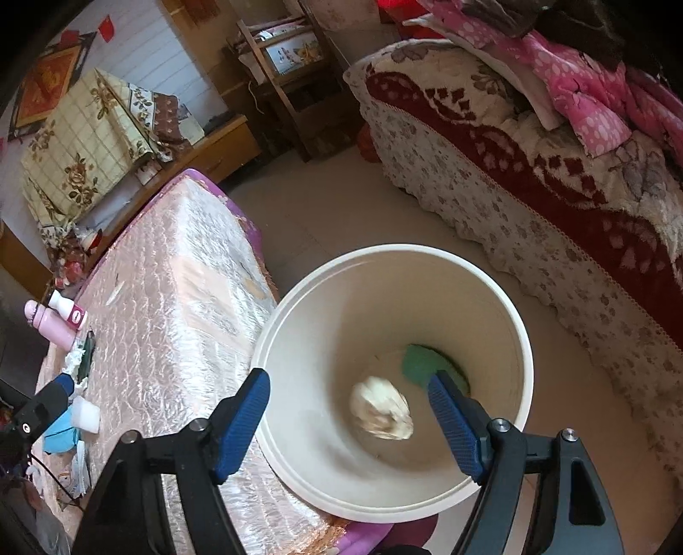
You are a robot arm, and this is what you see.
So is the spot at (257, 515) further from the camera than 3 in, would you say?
Yes
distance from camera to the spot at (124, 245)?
Roughly 18.6 in
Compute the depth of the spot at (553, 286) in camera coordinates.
Roughly 16.4 in
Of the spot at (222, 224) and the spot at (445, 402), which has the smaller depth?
The spot at (445, 402)
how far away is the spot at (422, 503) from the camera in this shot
Roughly 6.0 in
